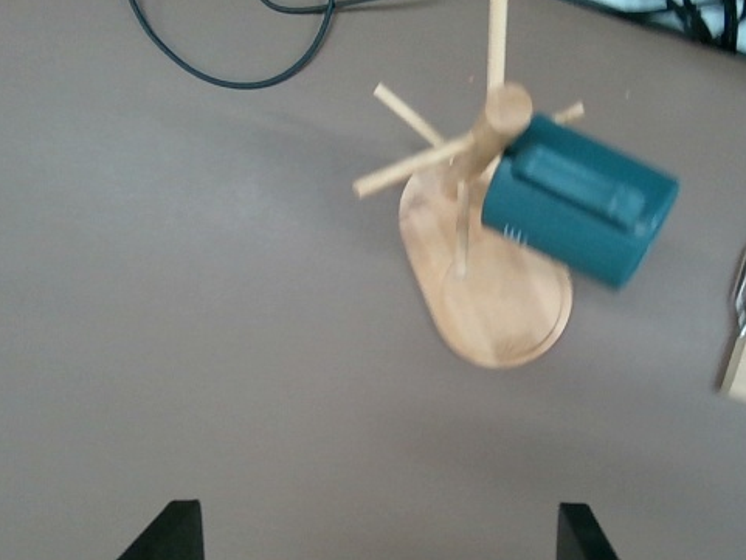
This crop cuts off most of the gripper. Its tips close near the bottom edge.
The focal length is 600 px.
I'd like to know the vertical offset, gripper frame, from my fingers' line to the wooden mug tree at (497, 297).
A. up by 3.8 centimeters
B. down by 3.8 centimeters
-> A
Relative to the gripper, how far over to the left or right is the wooden mug tree at (497, 297)?
A. right by 8.7 centimeters
B. left by 8.7 centimeters
-> A
